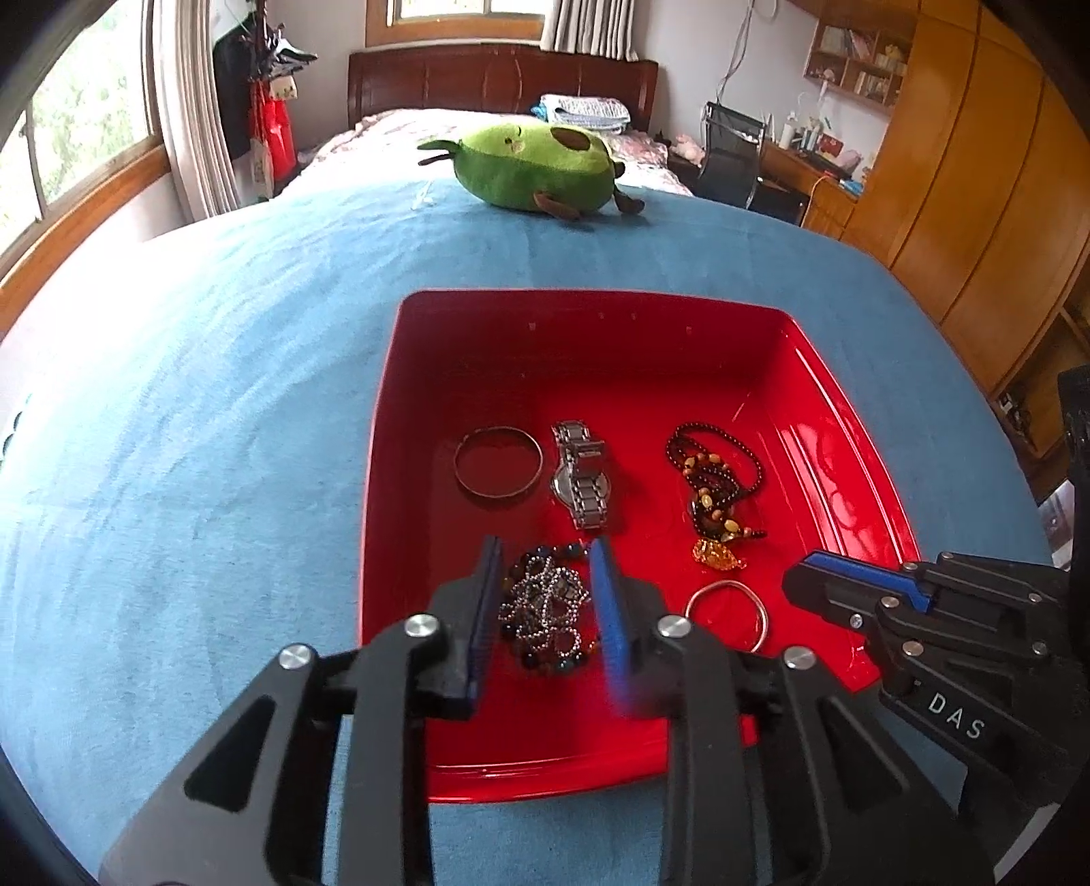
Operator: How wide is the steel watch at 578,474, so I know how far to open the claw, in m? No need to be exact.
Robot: about 0.03 m
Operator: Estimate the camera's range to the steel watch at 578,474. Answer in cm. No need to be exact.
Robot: about 22 cm
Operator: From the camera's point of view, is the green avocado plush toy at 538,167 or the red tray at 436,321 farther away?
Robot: the green avocado plush toy
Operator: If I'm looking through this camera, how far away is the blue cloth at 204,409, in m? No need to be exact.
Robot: about 0.23 m
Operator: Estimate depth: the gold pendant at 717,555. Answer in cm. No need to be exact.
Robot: about 21 cm
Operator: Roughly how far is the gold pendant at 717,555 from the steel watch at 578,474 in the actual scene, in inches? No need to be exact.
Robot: about 3 in
